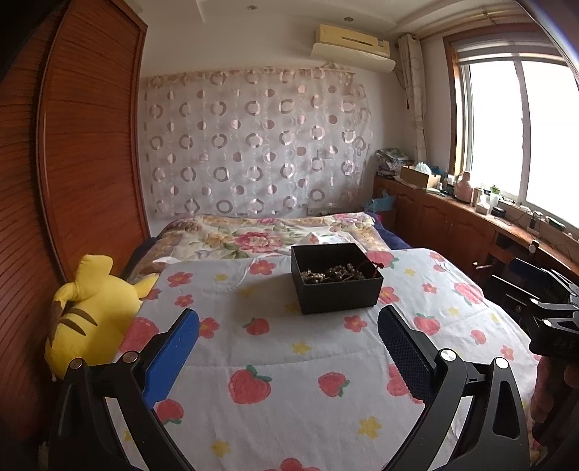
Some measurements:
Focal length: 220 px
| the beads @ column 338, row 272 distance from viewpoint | 38.3cm |
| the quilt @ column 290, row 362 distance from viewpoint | 24.8cm |
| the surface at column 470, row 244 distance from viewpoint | 111.5cm |
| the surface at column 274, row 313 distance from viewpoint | 33.0cm |
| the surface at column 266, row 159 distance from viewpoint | 200.1cm |
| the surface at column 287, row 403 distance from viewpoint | 19.7cm |
